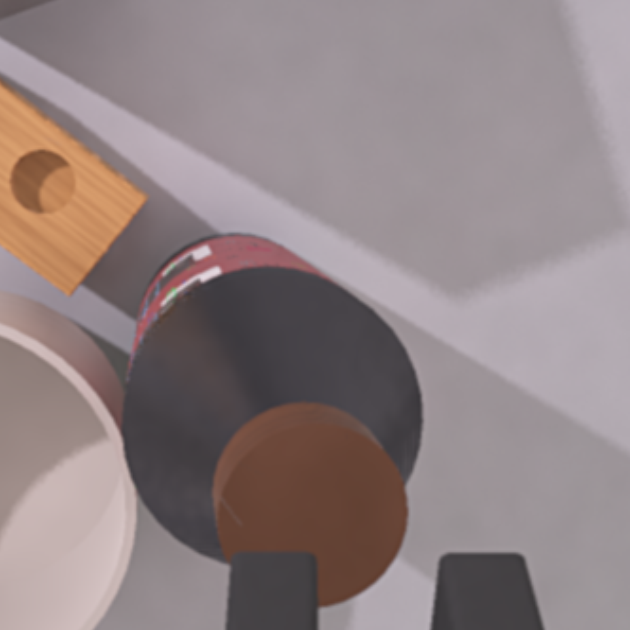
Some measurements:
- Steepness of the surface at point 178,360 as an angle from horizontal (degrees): 61
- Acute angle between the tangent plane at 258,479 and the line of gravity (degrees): 90
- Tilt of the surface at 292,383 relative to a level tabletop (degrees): 61
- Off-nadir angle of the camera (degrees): 13
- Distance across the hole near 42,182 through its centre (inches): 0.7
